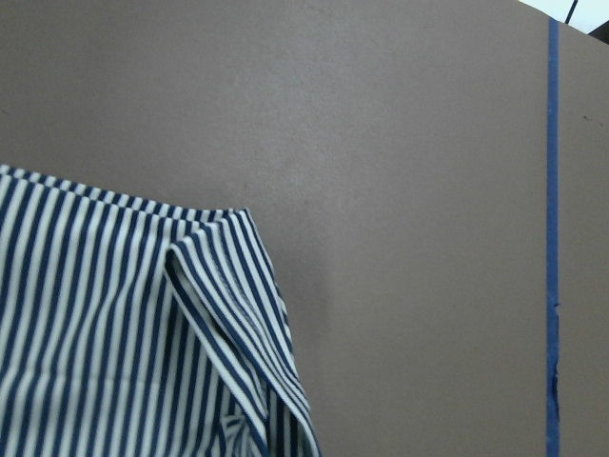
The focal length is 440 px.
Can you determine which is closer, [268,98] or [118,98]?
[118,98]

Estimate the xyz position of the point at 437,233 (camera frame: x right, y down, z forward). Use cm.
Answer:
(7.9, 0.4, 26.5)

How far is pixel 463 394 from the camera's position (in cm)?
24.9

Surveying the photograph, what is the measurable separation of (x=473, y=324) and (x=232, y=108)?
0.610 feet

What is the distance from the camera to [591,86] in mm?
346

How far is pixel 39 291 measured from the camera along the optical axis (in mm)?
183

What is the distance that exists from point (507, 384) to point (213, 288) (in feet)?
0.61

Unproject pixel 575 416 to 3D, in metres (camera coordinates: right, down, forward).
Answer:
(0.168, 0.118, 0.273)

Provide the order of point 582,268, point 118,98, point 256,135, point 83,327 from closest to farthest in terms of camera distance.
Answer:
point 83,327 → point 118,98 → point 256,135 → point 582,268

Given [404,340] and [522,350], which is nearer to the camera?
[404,340]

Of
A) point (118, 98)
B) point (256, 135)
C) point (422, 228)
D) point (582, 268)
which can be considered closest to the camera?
point (118, 98)

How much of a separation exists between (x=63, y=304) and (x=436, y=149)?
22.2 cm

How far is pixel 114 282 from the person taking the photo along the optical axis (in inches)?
7.61

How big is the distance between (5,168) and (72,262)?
0.05m

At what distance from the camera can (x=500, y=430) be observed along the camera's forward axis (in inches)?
9.93

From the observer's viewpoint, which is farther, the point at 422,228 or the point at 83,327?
the point at 422,228

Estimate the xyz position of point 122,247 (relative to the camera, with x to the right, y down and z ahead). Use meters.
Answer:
(-0.082, 0.009, 0.197)

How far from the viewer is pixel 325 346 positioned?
0.23m

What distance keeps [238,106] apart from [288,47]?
2.02 inches

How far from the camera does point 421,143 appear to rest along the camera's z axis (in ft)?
0.90

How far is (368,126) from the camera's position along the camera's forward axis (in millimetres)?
264

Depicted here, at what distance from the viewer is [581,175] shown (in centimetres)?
32.1

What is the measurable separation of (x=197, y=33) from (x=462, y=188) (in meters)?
0.18
